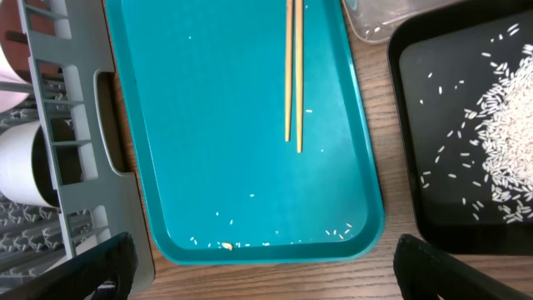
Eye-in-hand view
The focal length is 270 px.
Vertical direction from the gripper's centerline to the black tray located at x=470, y=19 in wrist view: up
the teal tray located at x=251, y=195 separation from fingertips: 8.9 in
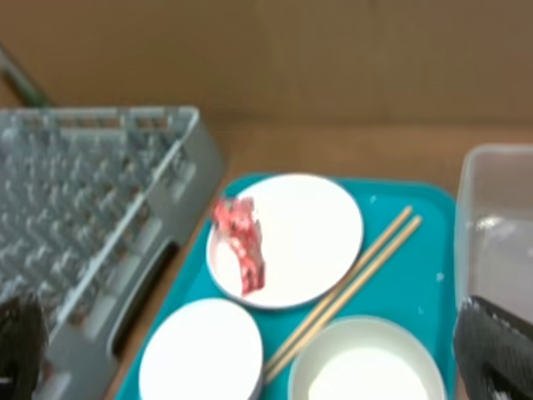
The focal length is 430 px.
Vertical direction from the gripper's centerline to the white bowl located at x=203, y=353 in wrist view: down
the teal tray located at x=405, y=295 separation from fingertips: 15.0 in
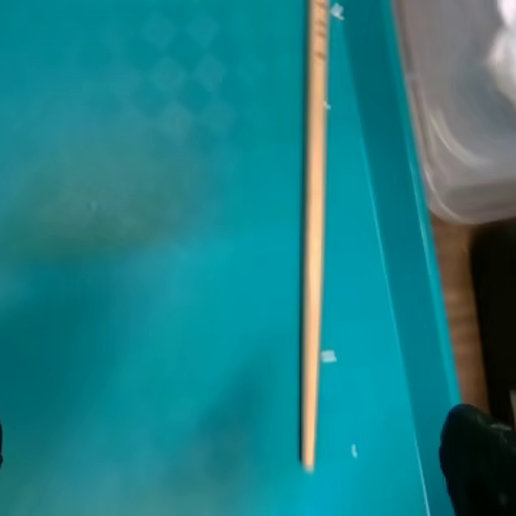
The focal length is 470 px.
Vertical direction from the gripper's centerline to the teal tray located at x=32, y=199 in wrist view: up
